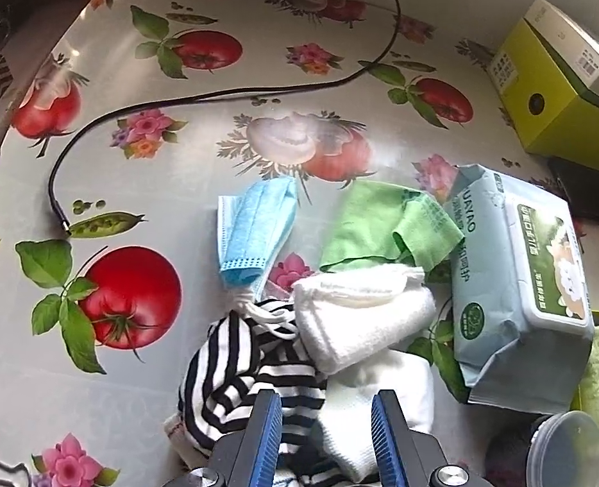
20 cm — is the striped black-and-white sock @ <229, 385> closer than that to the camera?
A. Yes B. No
A.
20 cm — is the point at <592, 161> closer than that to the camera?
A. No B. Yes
A.
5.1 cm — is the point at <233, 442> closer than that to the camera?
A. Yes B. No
B.
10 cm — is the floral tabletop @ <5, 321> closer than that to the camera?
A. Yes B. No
B.
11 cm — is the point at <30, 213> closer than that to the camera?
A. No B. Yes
A.
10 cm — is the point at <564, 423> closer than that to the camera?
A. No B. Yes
A.
